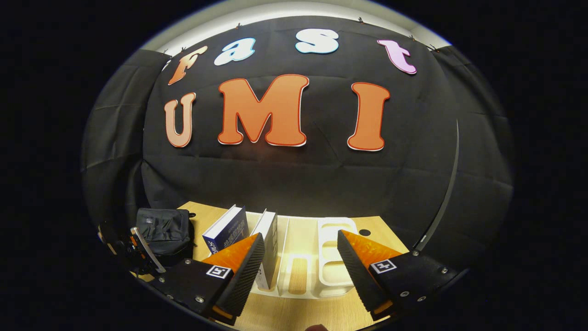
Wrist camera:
Could you estimate how far point (284, 165) is from the camera in m? Number only. -> 0.570
What's the range from the camera to the black cloth wall seen at (294, 179) in m? Number only. -> 0.593
Give the range difference of point (347, 167) relative to the blue book seen at (227, 227). Report lengths in m. Number only. -> 0.305
